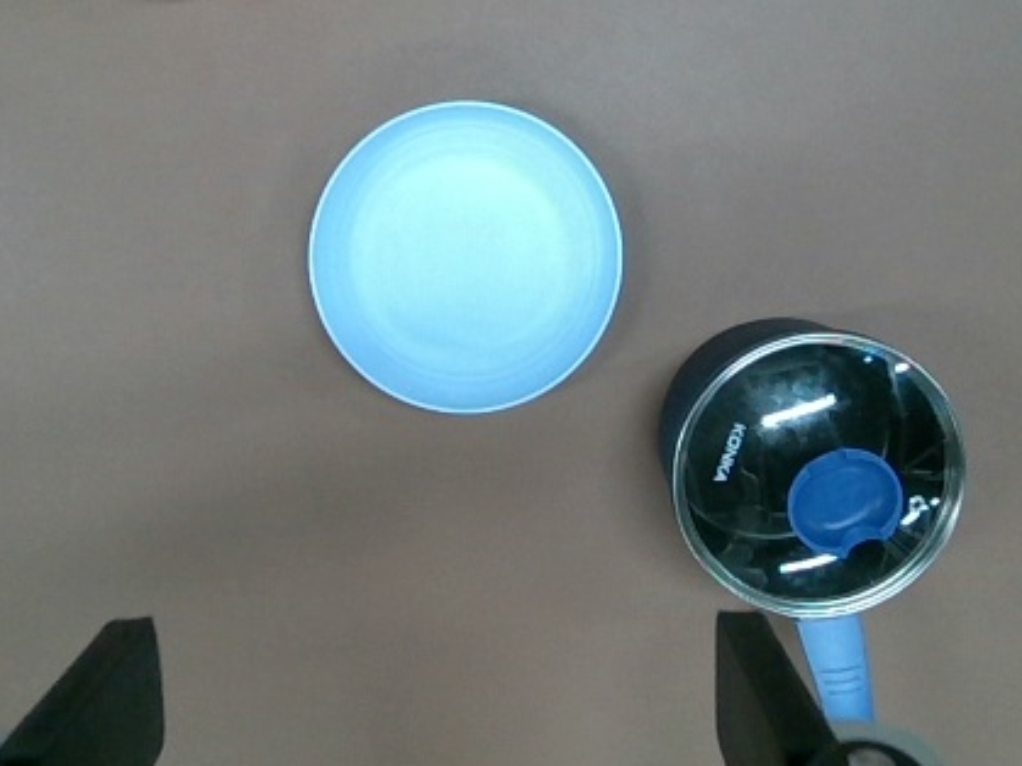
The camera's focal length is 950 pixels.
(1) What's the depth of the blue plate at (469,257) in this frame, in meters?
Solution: Approximately 0.619 meters.
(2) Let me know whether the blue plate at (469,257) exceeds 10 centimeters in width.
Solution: Yes
